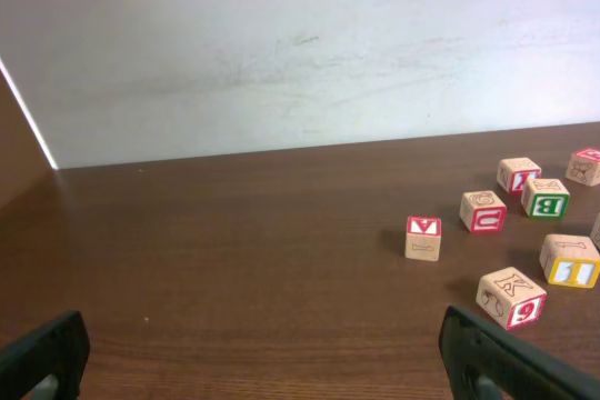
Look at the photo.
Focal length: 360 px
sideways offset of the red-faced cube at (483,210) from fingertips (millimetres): 216 right
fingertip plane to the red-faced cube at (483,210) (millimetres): 245
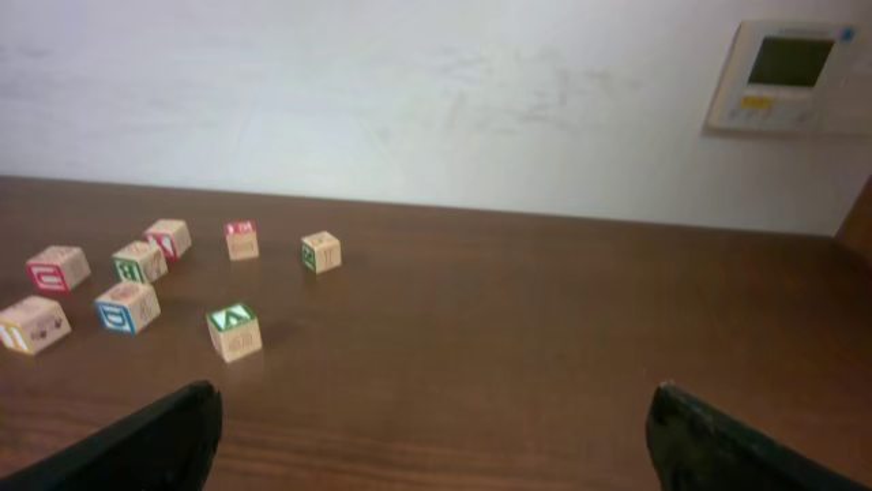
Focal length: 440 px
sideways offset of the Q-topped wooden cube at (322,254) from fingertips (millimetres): 116 left
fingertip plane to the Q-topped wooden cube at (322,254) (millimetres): 340
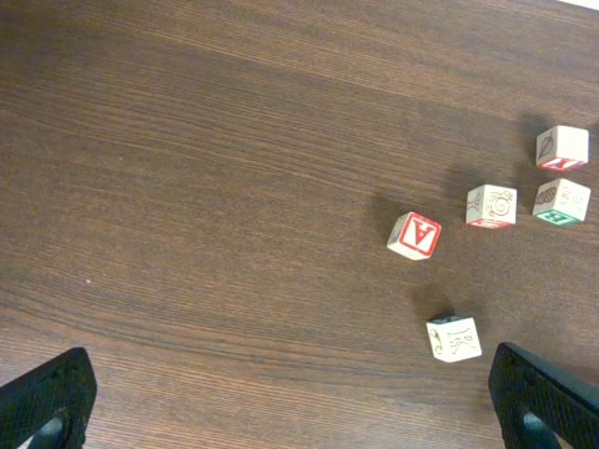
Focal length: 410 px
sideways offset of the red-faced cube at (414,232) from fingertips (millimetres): 99 right
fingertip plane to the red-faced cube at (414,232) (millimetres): 228
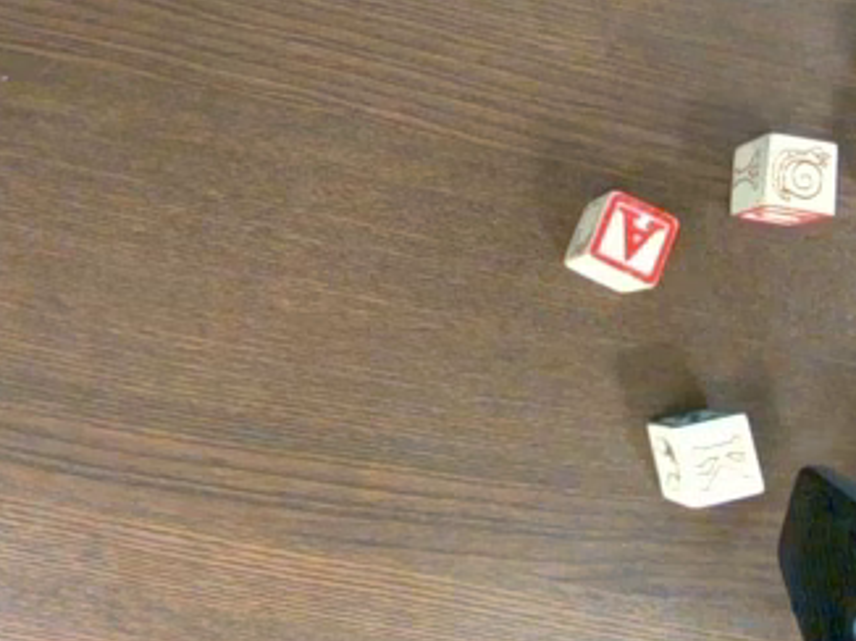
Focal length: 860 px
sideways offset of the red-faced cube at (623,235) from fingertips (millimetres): 99 right
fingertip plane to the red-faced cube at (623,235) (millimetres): 228
